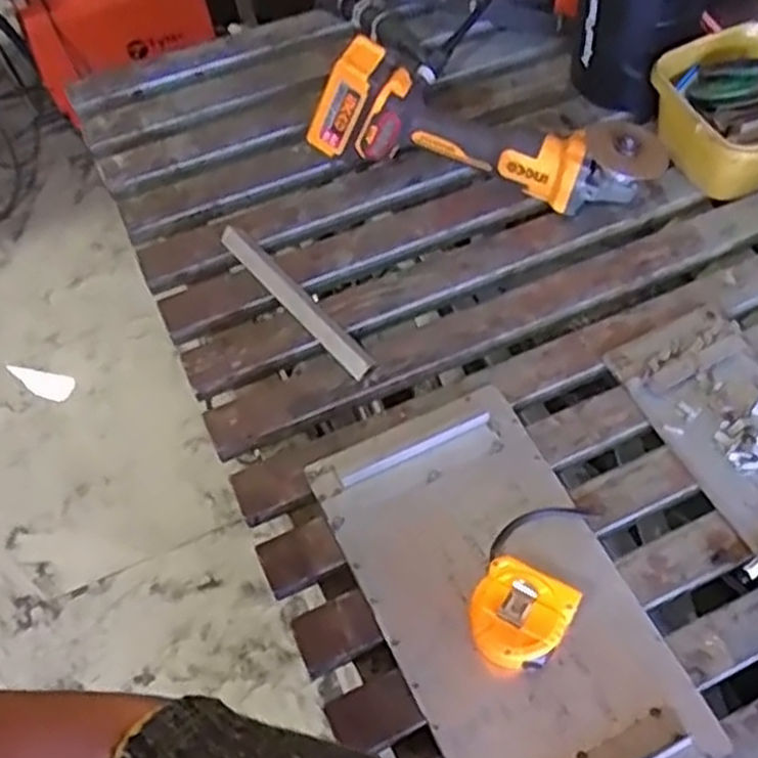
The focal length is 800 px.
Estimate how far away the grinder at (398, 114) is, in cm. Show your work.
Edges: (323, 88), (637, 193)
Actual span ≈ 36.2 cm
Apparent span = sqrt((637 - 323)^2 + (193 - 88)^2) = 331 px
Distance = focal length * actual span / apparent span = 800 * 36.2 / 331 = 87.5 cm
